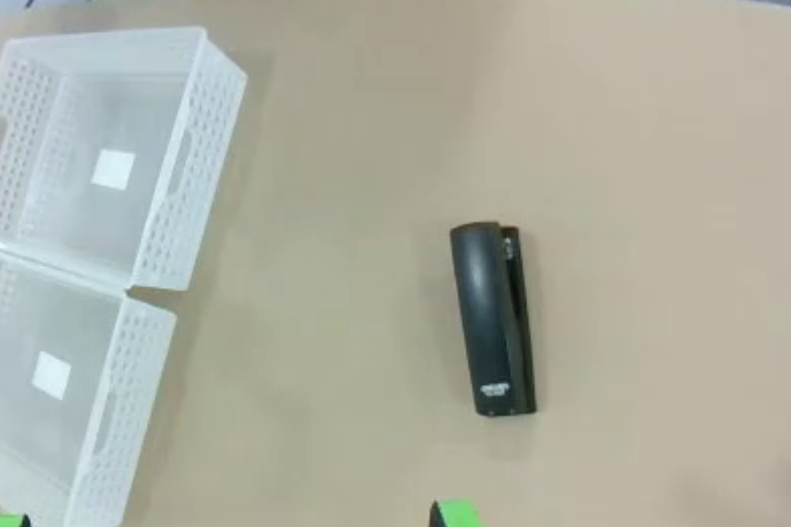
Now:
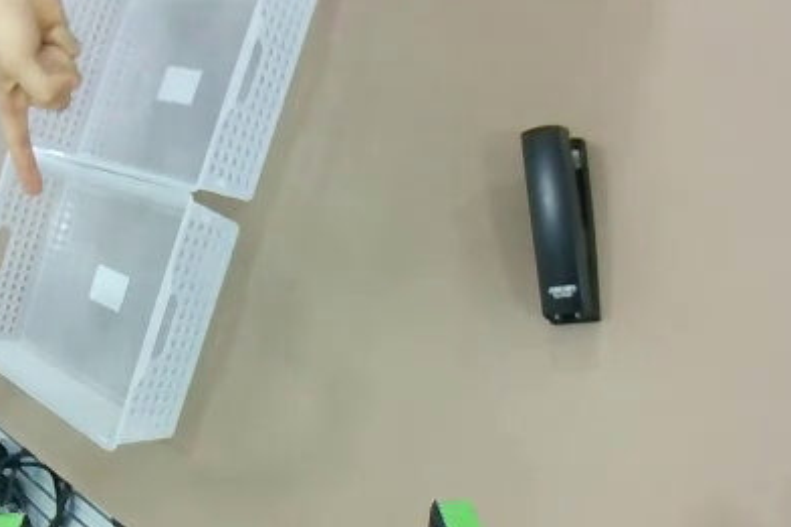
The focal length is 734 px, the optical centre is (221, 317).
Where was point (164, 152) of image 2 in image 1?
[100, 238]
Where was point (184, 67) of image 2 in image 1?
[117, 150]
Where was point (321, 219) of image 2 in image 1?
[256, 310]
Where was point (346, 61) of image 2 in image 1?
[276, 146]
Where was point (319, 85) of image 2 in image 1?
[251, 171]
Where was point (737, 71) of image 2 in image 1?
[675, 149]
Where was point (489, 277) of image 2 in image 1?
[424, 370]
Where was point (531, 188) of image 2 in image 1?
[462, 286]
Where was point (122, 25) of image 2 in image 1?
[55, 104]
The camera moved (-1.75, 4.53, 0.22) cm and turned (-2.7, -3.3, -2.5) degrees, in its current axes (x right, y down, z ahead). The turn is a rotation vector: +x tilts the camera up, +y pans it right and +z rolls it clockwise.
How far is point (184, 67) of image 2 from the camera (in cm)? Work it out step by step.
Same point in image 1: (117, 150)
Lens distortion: too large to triangulate
Depth ≈ 68.5 cm
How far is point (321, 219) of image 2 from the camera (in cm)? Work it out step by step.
Same point in image 1: (256, 310)
Lens distortion: small
Corrected for the turn = (256, 310) rotated by (2.7, 3.3, 2.5) degrees = (300, 278)
Parallax in y = 278 − 219 = 59 px
Pixels from centre = 278 − 317 = -39 px
Depth = (focal length × move down − pixels from centre × move ahead) / parallax = (734 × 4.53 − (-39) × 0.22) / 59 = (3325.02 − (-8.58)) / 59 = 3333.6 / 59 = 56.5 cm
